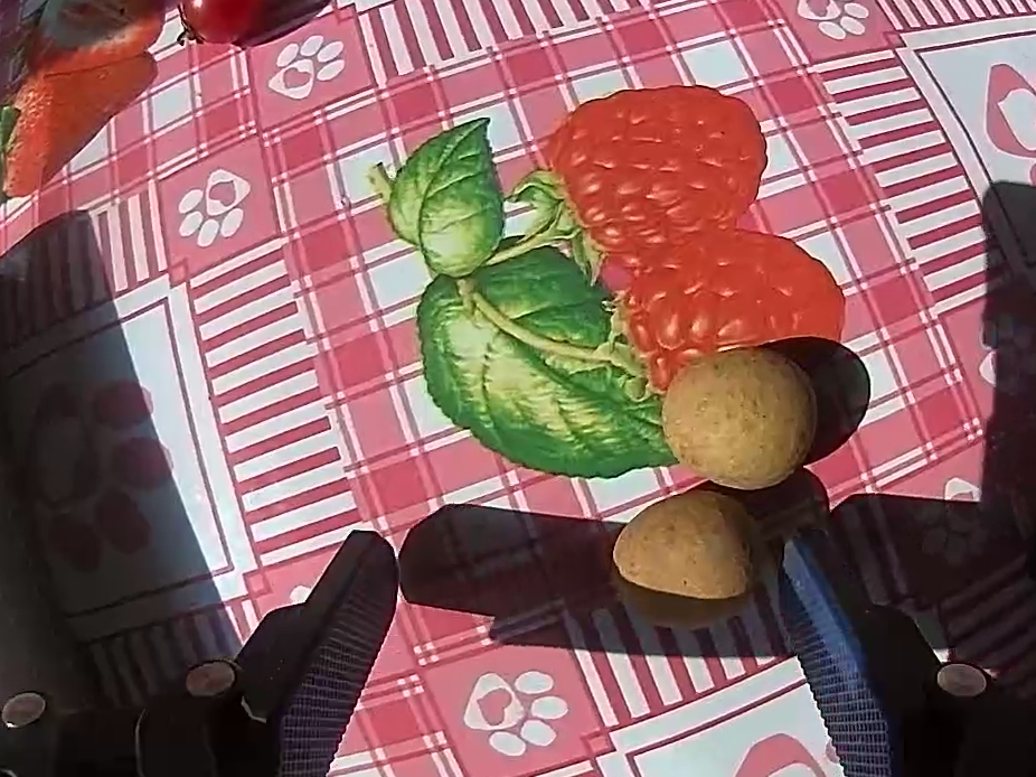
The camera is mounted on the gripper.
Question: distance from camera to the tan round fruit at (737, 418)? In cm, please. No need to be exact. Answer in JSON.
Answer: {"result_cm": 11}

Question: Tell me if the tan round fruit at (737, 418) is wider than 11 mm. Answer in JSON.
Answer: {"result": true}

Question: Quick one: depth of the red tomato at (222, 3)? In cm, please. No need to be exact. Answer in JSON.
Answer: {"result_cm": 13}

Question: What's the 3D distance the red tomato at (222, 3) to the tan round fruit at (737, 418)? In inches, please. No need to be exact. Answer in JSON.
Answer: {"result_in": 6}

